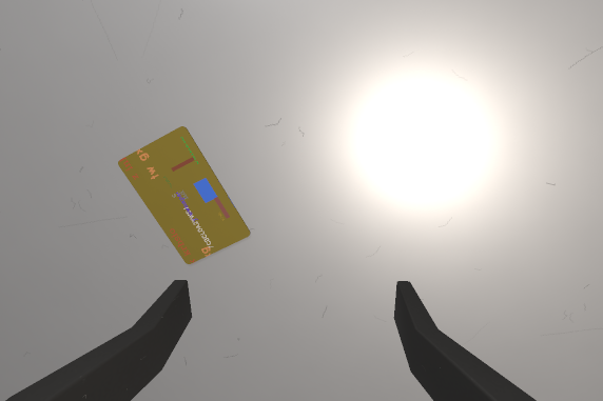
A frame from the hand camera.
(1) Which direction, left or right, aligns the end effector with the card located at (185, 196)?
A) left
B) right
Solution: A
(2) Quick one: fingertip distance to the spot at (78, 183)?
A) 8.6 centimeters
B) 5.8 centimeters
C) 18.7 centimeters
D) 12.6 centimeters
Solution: C
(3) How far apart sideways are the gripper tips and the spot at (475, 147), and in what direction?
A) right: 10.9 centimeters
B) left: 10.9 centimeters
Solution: A
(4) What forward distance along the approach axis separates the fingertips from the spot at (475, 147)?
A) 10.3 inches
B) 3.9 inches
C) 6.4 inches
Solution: B
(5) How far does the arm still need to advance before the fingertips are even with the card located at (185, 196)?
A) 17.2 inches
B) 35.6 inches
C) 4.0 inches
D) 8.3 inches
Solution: C
